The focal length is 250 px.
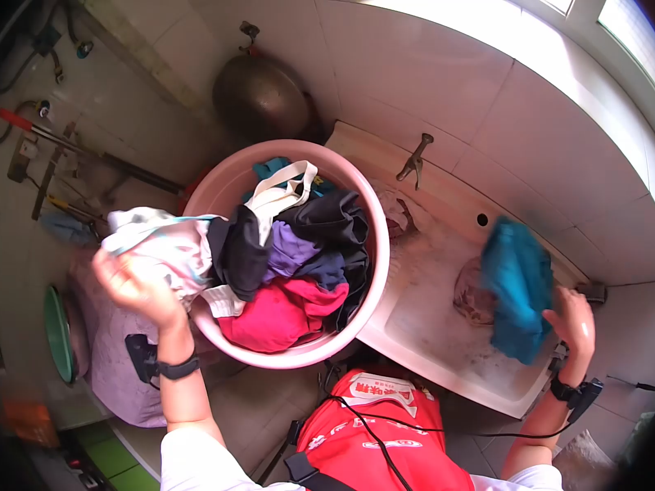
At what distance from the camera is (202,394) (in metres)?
0.305

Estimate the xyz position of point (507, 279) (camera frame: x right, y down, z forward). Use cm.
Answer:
(31.6, 6.4, 35.7)

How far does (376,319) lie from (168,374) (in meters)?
0.498

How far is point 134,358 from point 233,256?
23.5 cm

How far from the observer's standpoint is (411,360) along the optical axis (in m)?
0.580

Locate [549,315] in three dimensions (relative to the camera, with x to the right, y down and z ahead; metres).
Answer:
(0.391, 0.132, 0.300)

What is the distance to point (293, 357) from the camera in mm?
423

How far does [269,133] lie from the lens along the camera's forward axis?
0.681 m

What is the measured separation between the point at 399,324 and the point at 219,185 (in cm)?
59.6

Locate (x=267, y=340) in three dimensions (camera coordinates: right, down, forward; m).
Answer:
(-0.105, 0.170, 0.414)

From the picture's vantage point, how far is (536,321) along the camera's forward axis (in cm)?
36.9

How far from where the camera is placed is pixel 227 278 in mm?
416

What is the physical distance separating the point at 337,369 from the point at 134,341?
2.477ft

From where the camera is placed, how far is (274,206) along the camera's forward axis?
0.444m

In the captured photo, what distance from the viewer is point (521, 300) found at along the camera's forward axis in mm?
354

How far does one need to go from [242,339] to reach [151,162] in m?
0.824

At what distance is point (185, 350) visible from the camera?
0.859 ft
